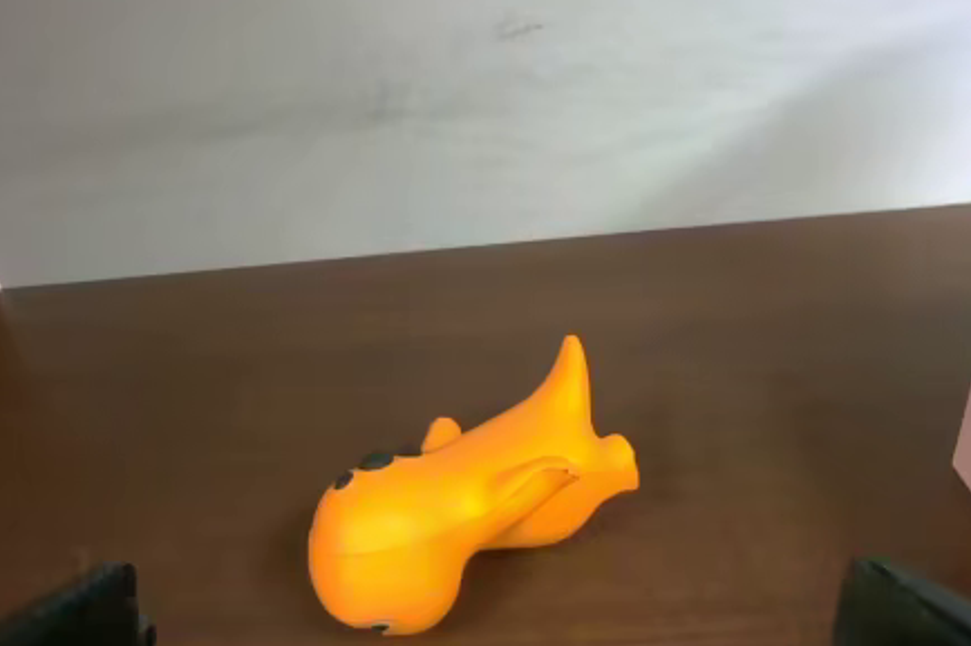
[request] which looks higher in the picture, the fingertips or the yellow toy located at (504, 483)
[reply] In the picture, the yellow toy located at (504, 483) appears higher than the fingertips.
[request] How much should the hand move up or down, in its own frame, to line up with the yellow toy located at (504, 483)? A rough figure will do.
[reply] You'd move 10 cm down.
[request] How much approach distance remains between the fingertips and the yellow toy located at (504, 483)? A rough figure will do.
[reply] Around 16 cm to go.
